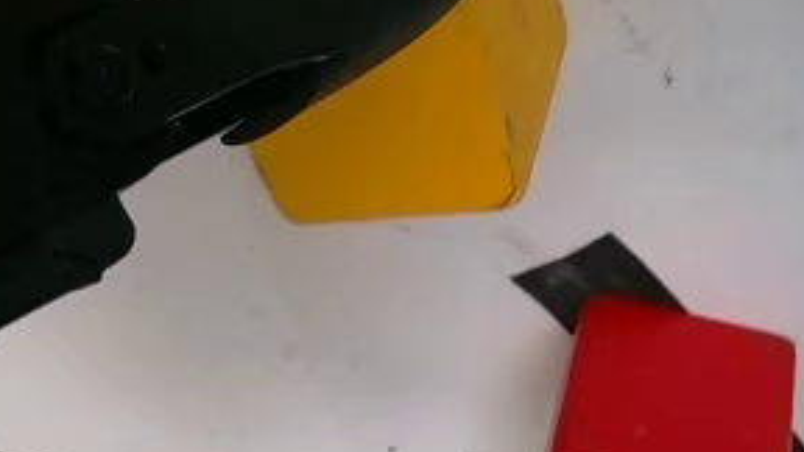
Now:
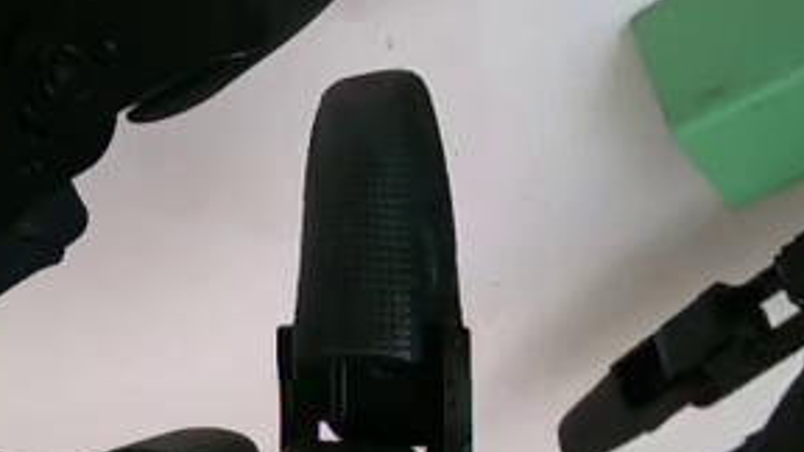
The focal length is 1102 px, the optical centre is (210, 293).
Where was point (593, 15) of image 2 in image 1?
out of view
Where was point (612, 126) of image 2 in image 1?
out of view
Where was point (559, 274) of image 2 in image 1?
out of view
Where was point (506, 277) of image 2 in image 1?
out of view
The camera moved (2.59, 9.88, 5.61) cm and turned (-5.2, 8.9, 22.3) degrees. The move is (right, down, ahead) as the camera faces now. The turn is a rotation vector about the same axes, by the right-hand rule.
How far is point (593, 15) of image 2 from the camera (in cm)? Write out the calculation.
Match in image 1: out of view, so can't triangulate
Depth ≈ 31.2 cm
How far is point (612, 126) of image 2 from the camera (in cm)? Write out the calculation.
Match in image 1: out of view, so can't triangulate
Depth ≈ 35.0 cm
